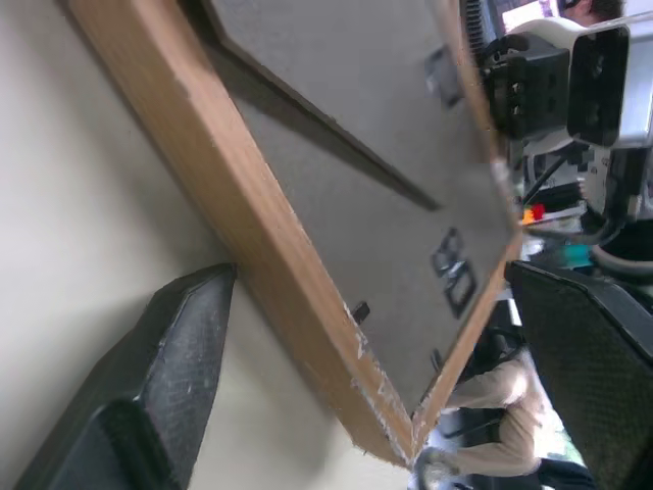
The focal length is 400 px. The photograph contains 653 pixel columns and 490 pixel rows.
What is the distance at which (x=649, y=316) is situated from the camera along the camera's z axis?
66mm

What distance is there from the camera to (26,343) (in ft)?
0.224

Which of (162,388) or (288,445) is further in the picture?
(288,445)

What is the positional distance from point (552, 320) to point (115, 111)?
0.099m

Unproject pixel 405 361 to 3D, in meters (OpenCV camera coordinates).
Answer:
(0.024, 0.035, 0.121)

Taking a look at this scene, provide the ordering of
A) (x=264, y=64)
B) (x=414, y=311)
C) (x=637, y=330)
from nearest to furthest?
1. (x=637, y=330)
2. (x=264, y=64)
3. (x=414, y=311)

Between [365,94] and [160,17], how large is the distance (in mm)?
62

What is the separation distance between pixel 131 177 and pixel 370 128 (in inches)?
2.65

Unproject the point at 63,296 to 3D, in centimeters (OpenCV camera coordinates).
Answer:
(-4.9, 0.9, 7.4)

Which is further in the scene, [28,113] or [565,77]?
[565,77]

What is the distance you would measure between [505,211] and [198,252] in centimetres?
20.1

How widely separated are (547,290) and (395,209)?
0.185ft

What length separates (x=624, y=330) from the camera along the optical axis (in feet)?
0.205

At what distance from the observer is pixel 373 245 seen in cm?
11.9

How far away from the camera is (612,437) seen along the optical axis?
0.211 ft

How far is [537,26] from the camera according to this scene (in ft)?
0.754

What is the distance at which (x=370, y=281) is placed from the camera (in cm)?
11.7

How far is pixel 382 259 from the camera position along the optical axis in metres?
0.122

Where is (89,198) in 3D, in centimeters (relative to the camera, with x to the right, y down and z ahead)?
(-4.6, -0.9, 7.8)

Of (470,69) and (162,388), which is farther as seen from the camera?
(470,69)

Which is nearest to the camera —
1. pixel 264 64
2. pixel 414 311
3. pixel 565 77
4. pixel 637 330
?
pixel 637 330

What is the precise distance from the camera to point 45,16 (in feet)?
0.239

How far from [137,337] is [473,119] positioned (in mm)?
196
